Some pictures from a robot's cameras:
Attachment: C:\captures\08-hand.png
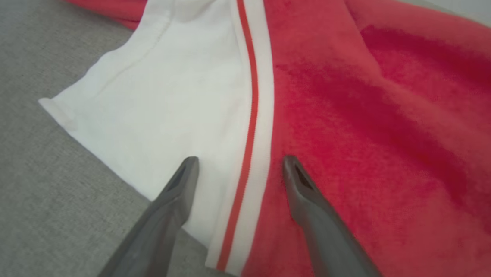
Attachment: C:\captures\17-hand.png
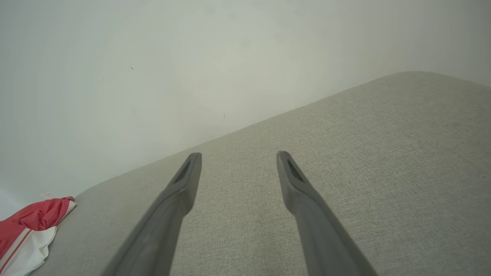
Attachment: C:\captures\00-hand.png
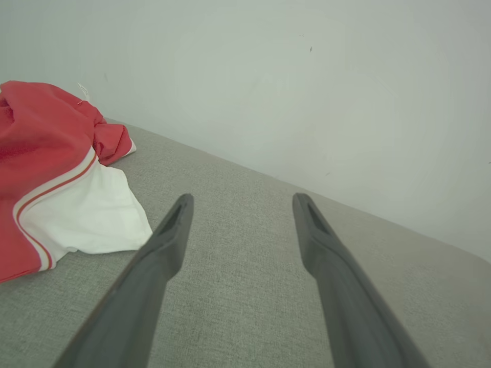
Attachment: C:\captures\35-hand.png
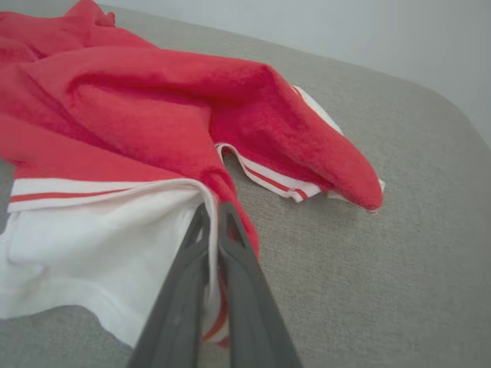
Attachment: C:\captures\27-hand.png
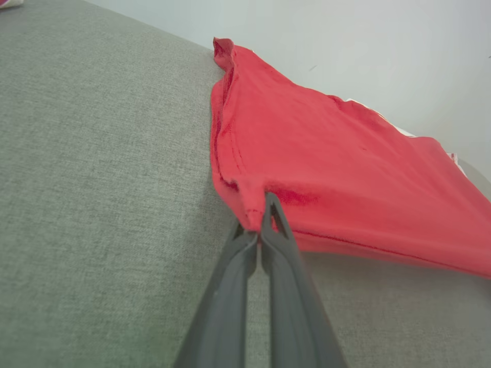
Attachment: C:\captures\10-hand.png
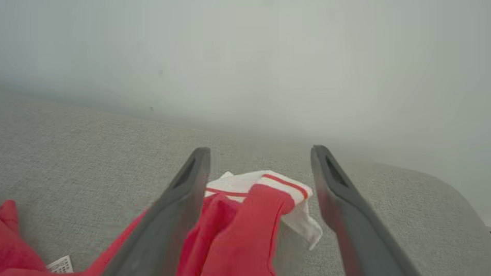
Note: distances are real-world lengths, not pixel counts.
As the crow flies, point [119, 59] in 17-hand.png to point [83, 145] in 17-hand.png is 37 centimeters.
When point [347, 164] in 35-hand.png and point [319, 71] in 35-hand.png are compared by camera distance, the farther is point [319, 71] in 35-hand.png.
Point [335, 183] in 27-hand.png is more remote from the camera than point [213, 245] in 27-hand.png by 7 centimeters.
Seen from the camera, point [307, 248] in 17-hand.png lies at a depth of 7 centimeters.
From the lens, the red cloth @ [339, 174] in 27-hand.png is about 23 centimeters away.
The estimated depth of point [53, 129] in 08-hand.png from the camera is 12 centimeters.
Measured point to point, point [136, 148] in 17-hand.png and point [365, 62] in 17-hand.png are 80 centimeters apart.
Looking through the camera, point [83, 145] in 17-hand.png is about 68 centimeters away.
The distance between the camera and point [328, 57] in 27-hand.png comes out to 53 centimeters.
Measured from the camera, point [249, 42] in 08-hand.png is 13 centimeters away.
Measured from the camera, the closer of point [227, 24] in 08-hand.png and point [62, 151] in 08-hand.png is point [62, 151] in 08-hand.png.
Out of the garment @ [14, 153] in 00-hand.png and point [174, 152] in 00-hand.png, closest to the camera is the garment @ [14, 153] in 00-hand.png.
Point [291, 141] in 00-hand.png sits 62 centimeters from the camera.
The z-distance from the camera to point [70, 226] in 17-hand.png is 40 centimeters.
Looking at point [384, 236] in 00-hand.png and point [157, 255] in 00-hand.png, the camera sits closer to point [157, 255] in 00-hand.png.
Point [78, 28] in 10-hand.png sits 41 centimeters from the camera.
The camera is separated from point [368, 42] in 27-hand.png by 52 centimeters.
